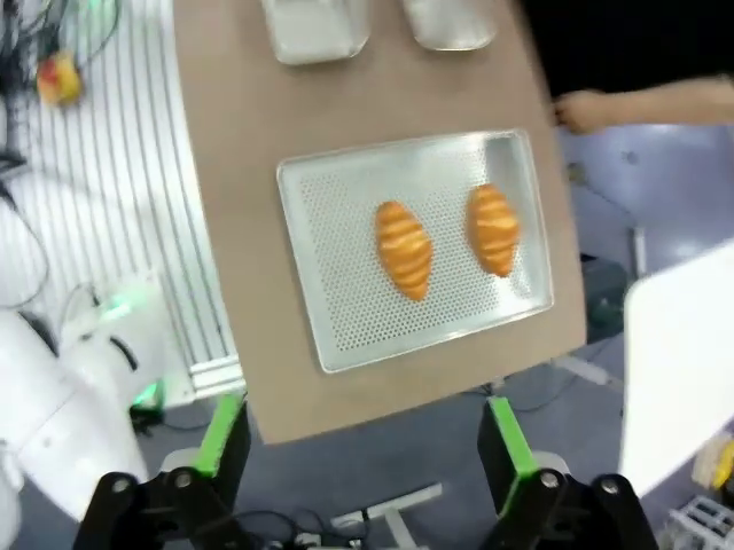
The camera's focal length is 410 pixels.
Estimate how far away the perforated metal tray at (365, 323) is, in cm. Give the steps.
Actual span: about 30.7 cm
Opposite edges: (399, 142), (442, 342)
Span in pixels = sqrt((442 - 399)^2 + (342 - 142)^2) = 205 px
Distance from the camera = focal length * actual span / span in pixels = 410 * 30.7 / 205 = 61.4 cm
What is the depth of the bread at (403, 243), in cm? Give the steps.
Actual span: about 13.0 cm
Opposite edges: (400, 204), (409, 296)
Span in pixels = sqrt((409 - 400)^2 + (296 - 204)^2) = 92 px
Distance from the camera = focal length * actual span / span in pixels = 410 * 13.0 / 92 = 57.9 cm
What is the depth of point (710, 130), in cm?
197.6
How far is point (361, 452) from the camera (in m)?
1.597
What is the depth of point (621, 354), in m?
1.840
